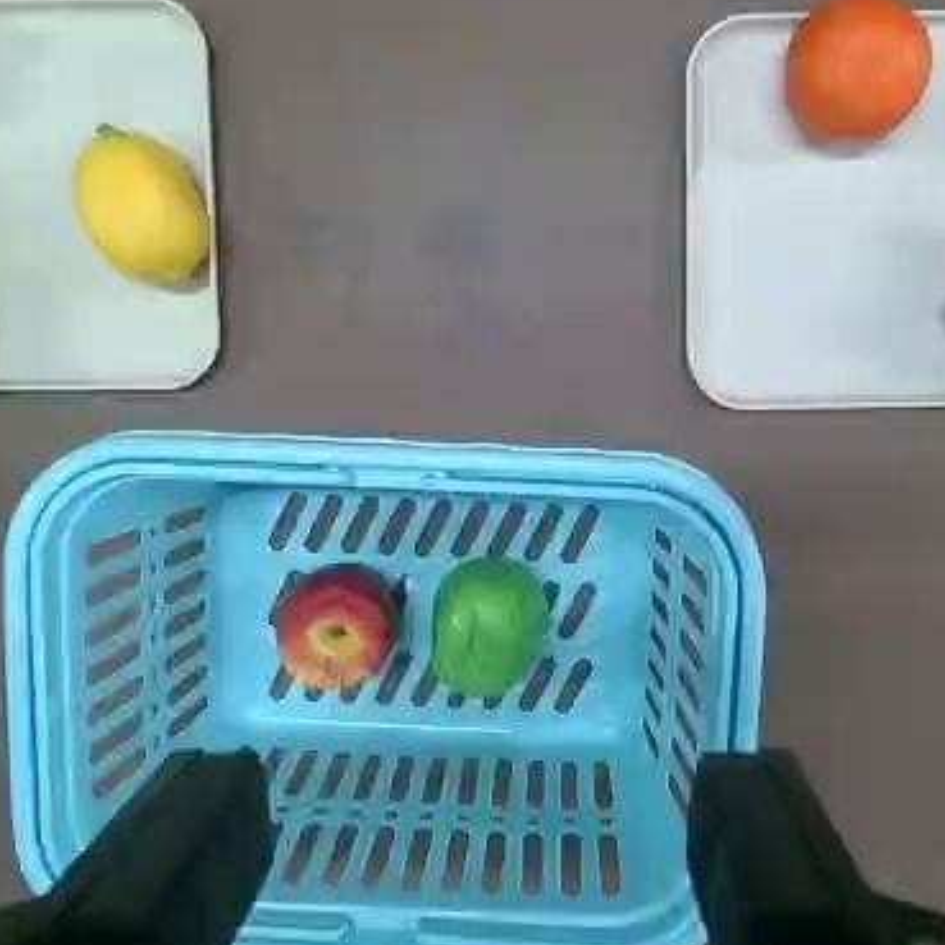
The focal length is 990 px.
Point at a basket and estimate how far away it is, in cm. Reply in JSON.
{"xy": [710, 608], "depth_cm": 44.2}
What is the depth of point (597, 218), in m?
0.570
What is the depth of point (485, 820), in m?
0.525
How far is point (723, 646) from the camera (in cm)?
42.2
